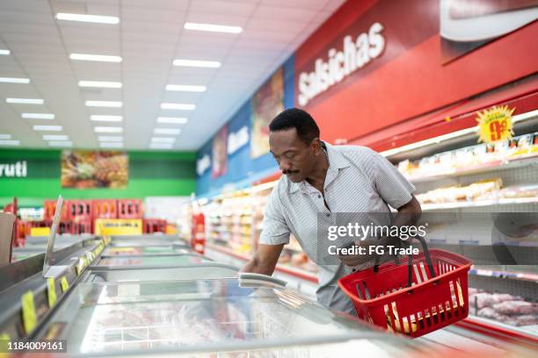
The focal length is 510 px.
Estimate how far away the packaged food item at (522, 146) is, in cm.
358.8
